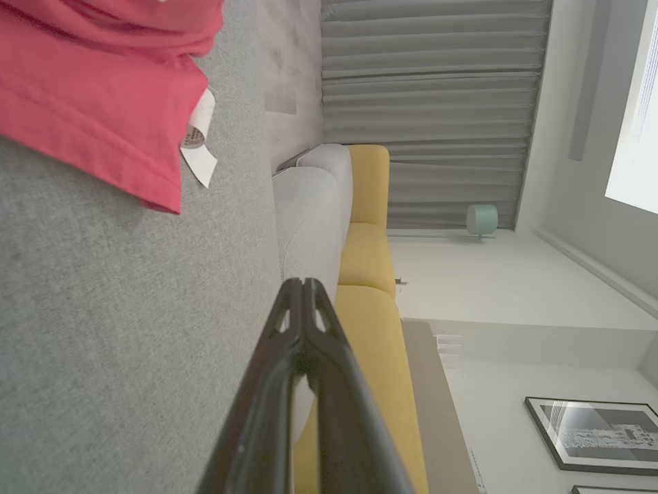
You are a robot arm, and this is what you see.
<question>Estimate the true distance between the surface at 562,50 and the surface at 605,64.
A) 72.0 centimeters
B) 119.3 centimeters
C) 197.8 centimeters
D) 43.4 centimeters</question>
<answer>D</answer>
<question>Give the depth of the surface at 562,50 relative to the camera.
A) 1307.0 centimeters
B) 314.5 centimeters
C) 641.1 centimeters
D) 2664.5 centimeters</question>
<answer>B</answer>
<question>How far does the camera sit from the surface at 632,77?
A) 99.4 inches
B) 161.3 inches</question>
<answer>A</answer>
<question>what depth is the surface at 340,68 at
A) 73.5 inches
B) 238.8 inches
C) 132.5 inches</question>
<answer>C</answer>
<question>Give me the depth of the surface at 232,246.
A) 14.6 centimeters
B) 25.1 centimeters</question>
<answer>B</answer>
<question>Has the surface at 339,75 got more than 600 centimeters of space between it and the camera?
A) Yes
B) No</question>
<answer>B</answer>
